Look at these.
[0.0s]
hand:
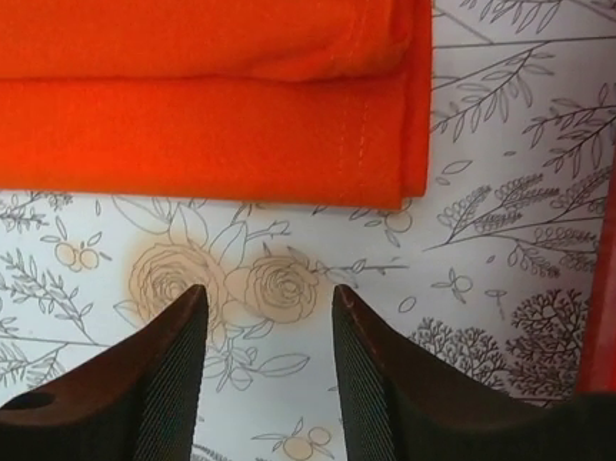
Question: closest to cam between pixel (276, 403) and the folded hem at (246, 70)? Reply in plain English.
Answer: The nearer one is the folded hem at (246, 70).

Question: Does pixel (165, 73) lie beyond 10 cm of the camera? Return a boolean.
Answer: True

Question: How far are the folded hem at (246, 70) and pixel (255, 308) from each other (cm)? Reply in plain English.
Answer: It comes to 8.7 cm.

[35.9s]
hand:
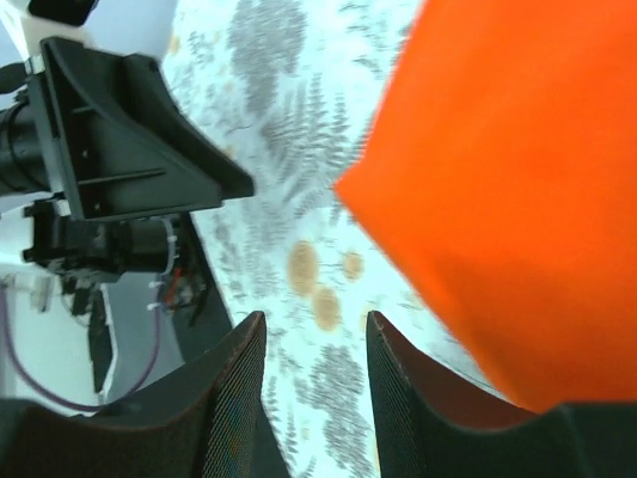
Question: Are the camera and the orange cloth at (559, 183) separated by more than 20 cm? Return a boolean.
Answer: False

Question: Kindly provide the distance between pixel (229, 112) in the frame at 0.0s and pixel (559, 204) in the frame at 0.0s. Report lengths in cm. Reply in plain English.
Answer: I'd say 10.8 cm.

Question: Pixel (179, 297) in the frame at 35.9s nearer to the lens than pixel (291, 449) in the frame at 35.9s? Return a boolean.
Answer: False

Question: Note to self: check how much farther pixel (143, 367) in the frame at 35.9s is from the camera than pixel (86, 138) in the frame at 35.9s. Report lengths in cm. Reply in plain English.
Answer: Close to 39.1 cm.

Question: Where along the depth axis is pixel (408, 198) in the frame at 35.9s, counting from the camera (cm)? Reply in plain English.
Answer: Looks like 20.8 cm.

